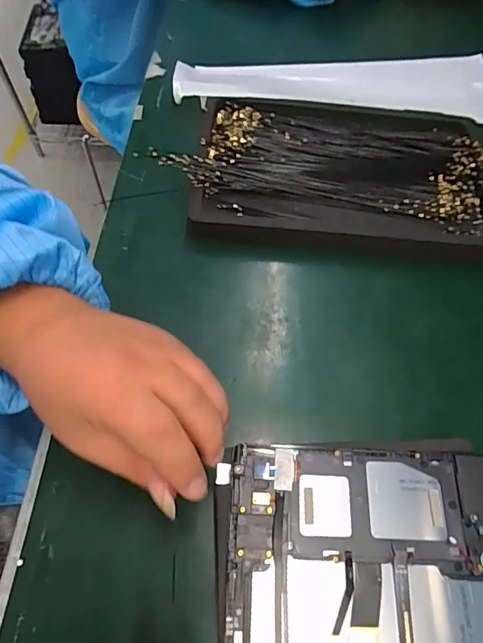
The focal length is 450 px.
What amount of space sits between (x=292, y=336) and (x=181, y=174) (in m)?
0.159

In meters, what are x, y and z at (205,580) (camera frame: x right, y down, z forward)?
(-0.020, 0.147, 0.243)

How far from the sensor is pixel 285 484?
243 mm

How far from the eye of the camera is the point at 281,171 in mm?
382

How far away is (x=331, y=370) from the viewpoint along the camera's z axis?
31.4 cm

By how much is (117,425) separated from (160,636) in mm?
130

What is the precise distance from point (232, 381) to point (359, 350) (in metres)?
0.094

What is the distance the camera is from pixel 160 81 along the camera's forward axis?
18.43 inches

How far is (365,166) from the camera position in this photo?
0.385 metres

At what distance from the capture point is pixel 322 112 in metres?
0.416

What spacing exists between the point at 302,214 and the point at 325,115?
4.33 inches

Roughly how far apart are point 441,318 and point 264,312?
0.130 metres

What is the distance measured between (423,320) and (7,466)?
11.71 inches

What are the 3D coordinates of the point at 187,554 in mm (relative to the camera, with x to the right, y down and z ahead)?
(-31, 134, 249)

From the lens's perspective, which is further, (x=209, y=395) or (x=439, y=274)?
(x=439, y=274)

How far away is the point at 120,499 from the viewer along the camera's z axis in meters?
0.261

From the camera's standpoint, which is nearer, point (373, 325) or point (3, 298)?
point (3, 298)

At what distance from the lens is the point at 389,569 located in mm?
221

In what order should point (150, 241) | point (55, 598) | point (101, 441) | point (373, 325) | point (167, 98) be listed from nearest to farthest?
1. point (101, 441)
2. point (55, 598)
3. point (373, 325)
4. point (150, 241)
5. point (167, 98)

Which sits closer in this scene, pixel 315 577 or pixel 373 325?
pixel 315 577

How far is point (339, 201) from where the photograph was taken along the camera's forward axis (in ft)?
1.221

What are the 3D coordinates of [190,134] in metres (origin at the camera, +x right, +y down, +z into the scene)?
(-0.044, -0.160, 0.405)

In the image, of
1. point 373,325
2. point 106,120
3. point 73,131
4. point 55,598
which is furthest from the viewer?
point 73,131
